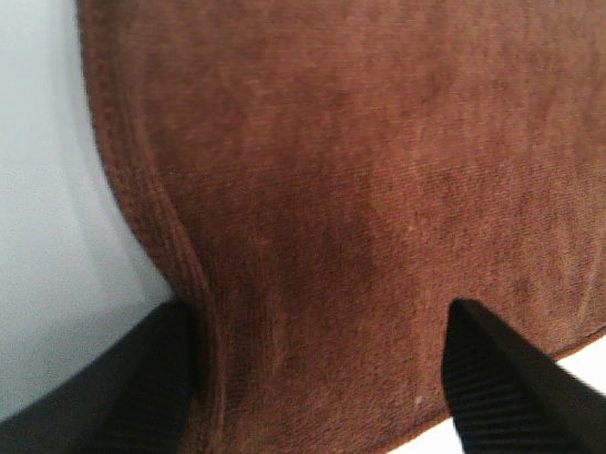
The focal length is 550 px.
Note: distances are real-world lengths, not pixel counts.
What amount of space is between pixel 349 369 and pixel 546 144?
0.11m

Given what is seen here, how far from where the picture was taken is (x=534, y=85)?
0.612 feet

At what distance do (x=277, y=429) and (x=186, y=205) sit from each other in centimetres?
6.3

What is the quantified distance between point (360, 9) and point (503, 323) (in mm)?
84

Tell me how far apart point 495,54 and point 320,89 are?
7.2 cm

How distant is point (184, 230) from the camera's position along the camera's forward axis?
0.12 metres

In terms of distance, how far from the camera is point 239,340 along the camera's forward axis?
131 millimetres

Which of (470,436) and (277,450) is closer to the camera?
(470,436)

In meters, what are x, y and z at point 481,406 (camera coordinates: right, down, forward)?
(0.032, 0.032, 0.101)

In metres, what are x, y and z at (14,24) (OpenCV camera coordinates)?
(-0.051, -0.036, 0.096)

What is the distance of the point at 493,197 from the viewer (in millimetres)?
181

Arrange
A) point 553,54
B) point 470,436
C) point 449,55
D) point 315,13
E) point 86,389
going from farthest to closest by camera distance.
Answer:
point 553,54 → point 449,55 → point 315,13 → point 470,436 → point 86,389

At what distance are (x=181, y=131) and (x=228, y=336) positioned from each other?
0.158 ft

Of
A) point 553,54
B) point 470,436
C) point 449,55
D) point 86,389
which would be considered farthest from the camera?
point 553,54

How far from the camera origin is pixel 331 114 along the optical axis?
137 mm

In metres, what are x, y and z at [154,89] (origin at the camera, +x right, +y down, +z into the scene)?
(-0.030, -0.028, 0.110)

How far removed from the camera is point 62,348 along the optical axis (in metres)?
0.11

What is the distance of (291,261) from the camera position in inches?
5.37

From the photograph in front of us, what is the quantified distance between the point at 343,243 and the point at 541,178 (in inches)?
3.68

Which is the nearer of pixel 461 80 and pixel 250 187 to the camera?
pixel 250 187

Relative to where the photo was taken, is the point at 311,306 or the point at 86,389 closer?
the point at 86,389

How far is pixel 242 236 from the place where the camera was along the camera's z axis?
0.13 meters

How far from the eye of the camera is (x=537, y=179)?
0.20 m
